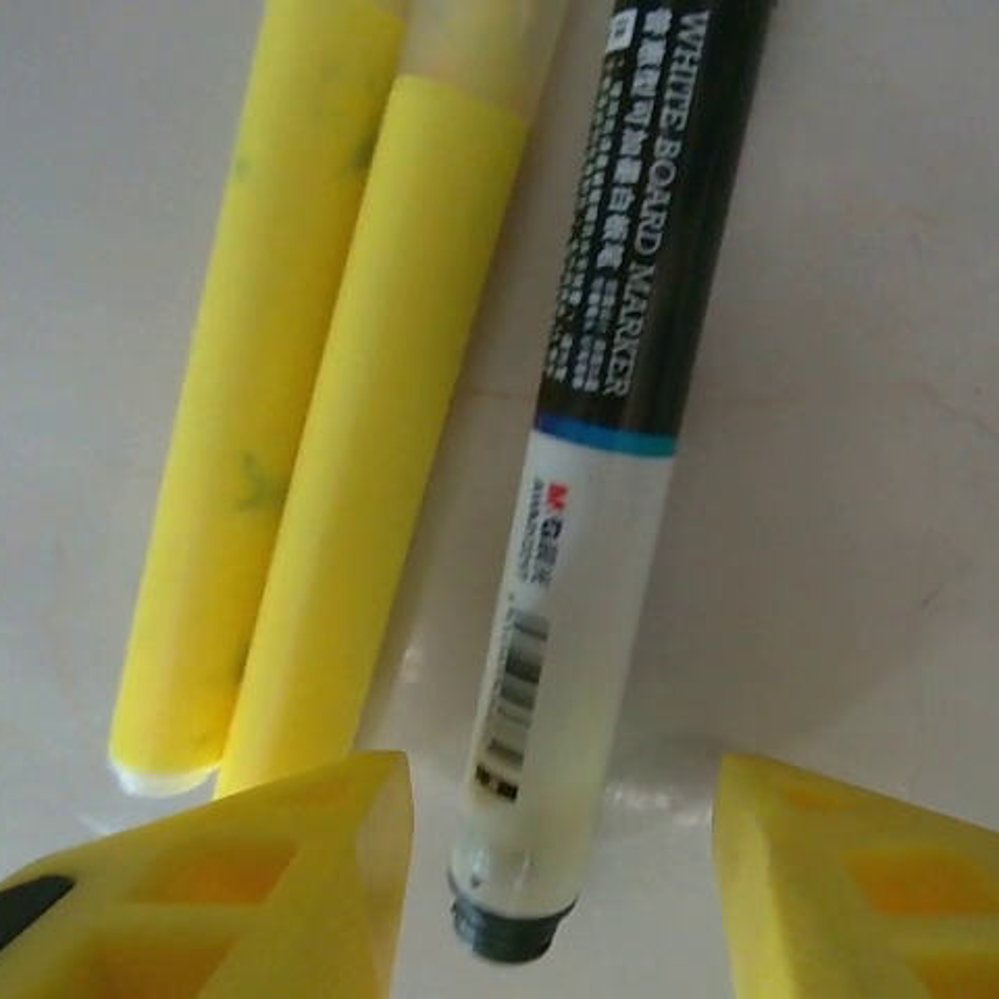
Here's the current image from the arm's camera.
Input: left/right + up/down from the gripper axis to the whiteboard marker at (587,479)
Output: right 0.1 inches, then up 1.4 inches
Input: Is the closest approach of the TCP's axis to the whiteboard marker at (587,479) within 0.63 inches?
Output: no
